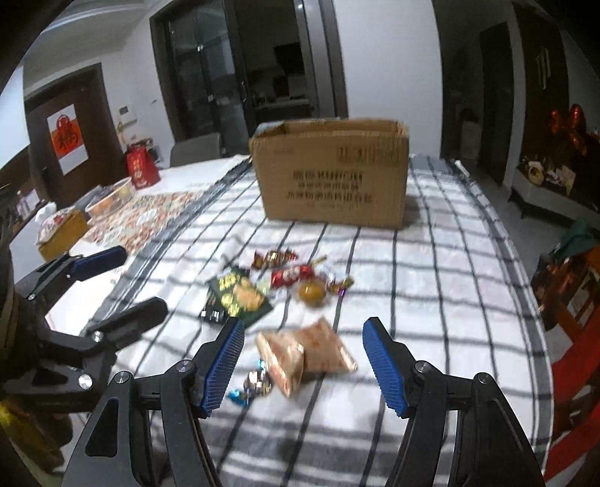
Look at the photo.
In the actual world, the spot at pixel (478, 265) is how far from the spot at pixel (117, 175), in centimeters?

Best guess: 272 cm.

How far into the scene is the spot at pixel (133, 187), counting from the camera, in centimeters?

About 82 cm from the camera.

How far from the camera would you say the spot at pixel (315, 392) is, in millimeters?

183 mm or so.

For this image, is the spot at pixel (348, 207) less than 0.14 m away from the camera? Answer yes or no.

No

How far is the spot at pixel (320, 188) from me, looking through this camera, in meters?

0.33 m, roughly.

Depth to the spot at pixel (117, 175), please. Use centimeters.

Approximately 169 cm.

